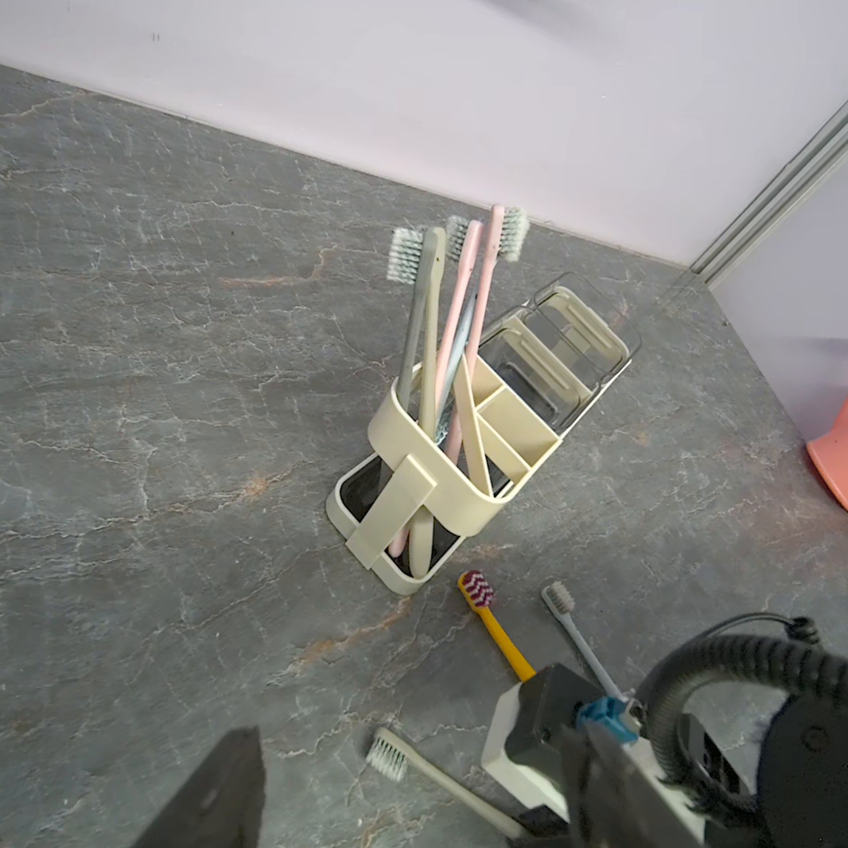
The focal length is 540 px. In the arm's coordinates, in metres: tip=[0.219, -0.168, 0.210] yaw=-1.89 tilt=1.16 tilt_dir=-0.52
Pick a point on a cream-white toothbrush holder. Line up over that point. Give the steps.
Cream-white toothbrush holder: at (428, 449)
Going straight down, the gripper lands at: (217, 837)
Error right in the image: about 0.051 m
Error up in the image: about 0.138 m
Image right, in the arm's axes = (cos(yaw), sin(yaw)) = (cos(-1.89), sin(-1.89)) = (-0.314, -0.949)
Image up, in the arm's axes = (-sin(yaw), cos(yaw)) = (0.949, -0.314)
Move = error right * image right + error up * image up = 0.051 * (-0.314, -0.949) + 0.138 * (0.949, -0.314) = (0.115, -0.092) m
New position = tip + move = (0.219, -0.168) + (0.115, -0.092) = (0.334, -0.260) m
Length of the move = sqrt(0.115^2 + (-0.092)^2) = 0.147 m
Lined up to begin with (within 0.02 m)? 0.147 >= 0.02, so no
